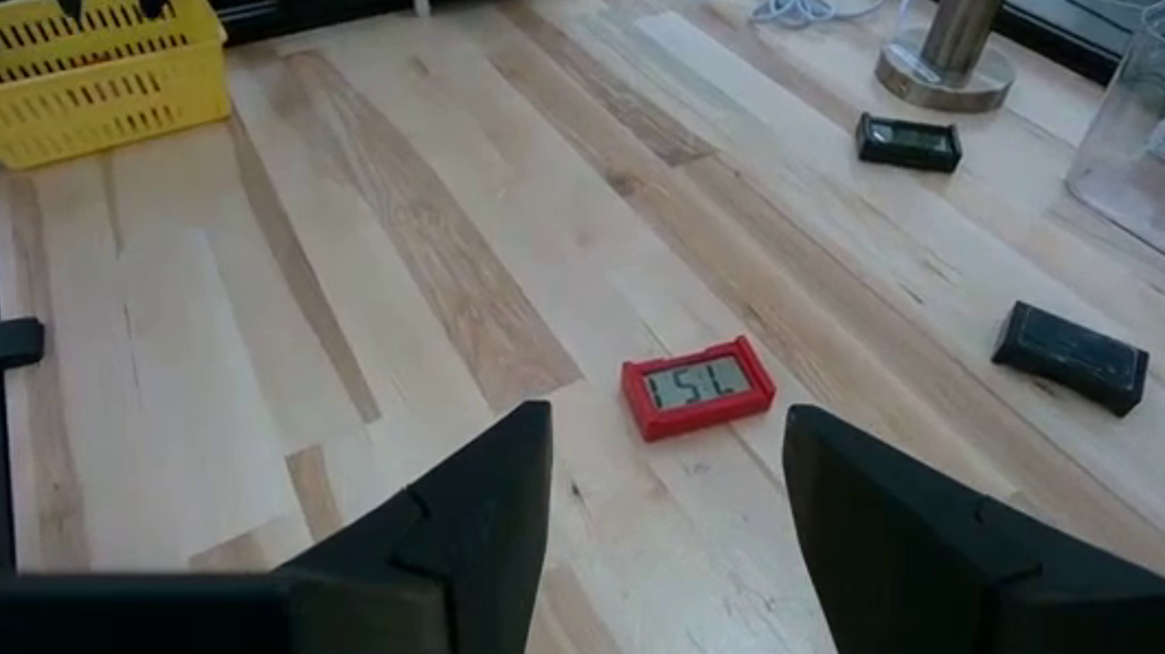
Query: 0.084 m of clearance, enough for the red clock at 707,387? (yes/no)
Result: Yes.
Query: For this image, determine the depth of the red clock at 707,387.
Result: Roughly 0.32 m.
